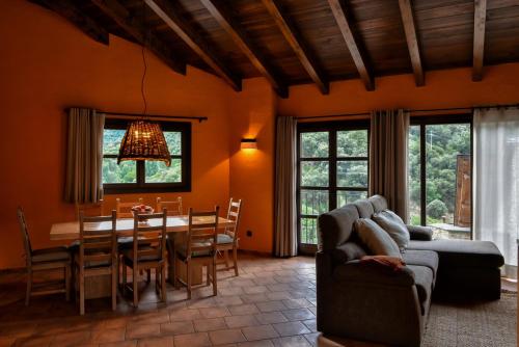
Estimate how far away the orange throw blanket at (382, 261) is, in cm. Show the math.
Edge pixels: (363, 256), (404, 266)
Real span ≈ 32.9 cm
Span in the image = √((404 - 363)² + (266 - 256)²) = 42 px
Focal length ≈ 410 px
Depth = focal length · real span / span in the image = 410 · 32.9 / 42 = 321.2 cm
